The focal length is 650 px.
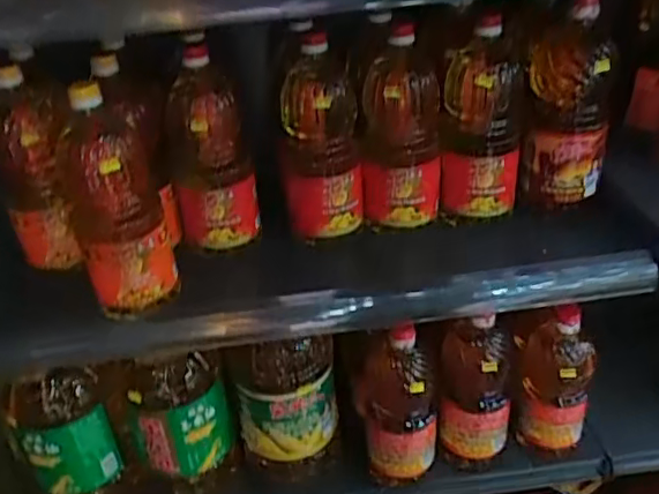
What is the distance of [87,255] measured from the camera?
758 mm

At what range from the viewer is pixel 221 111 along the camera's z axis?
31.78 inches

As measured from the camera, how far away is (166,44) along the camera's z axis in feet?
2.53

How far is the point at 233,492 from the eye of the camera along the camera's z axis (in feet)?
3.31

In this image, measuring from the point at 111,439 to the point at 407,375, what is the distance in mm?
438

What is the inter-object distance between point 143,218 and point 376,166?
0.29 m

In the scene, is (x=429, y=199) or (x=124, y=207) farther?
(x=429, y=199)

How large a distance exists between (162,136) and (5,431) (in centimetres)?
46.6

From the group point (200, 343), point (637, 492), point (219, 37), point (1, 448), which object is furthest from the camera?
point (637, 492)

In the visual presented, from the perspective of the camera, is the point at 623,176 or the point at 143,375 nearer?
the point at 623,176

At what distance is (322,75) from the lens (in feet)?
2.63

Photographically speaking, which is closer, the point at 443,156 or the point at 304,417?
the point at 443,156

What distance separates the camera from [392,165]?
81.7 centimetres

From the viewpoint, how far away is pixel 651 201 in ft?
2.78

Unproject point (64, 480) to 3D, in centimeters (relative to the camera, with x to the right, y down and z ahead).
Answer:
(-38.2, 33.6, 93.0)

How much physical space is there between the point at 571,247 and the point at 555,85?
20.8 cm

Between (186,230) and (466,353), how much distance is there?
1.380ft

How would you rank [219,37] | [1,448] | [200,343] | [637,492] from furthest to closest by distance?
[637,492], [1,448], [200,343], [219,37]

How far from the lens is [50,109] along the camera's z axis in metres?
0.78

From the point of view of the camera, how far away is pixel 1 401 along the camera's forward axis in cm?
86.0

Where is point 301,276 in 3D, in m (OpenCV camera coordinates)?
(-0.036, 0.038, 0.835)

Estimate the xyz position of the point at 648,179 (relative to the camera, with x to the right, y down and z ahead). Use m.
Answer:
(0.404, -0.086, 0.842)

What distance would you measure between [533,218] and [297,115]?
342 mm
